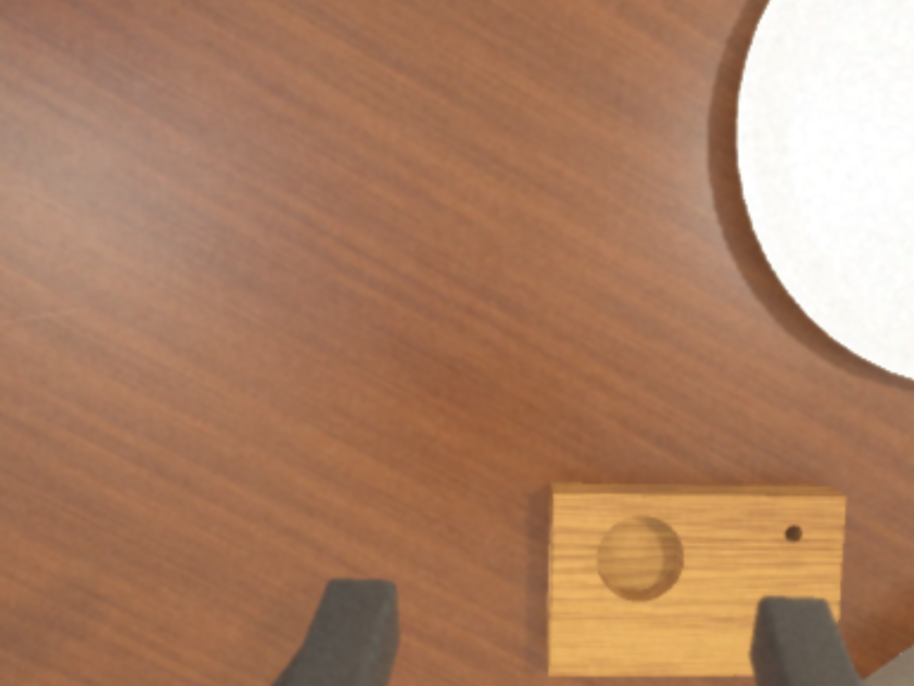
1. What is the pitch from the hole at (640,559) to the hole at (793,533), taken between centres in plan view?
Roughly 4.0 centimeters
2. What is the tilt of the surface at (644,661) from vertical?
Roughly 90°
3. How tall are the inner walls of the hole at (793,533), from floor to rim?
Roughly 0.8 centimeters
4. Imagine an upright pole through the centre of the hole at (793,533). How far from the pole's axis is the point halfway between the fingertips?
Roughly 7.2 centimeters
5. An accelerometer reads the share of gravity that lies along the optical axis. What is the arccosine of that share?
Roughly 5°
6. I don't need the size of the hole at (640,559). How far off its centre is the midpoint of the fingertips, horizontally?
Roughly 4.1 centimeters
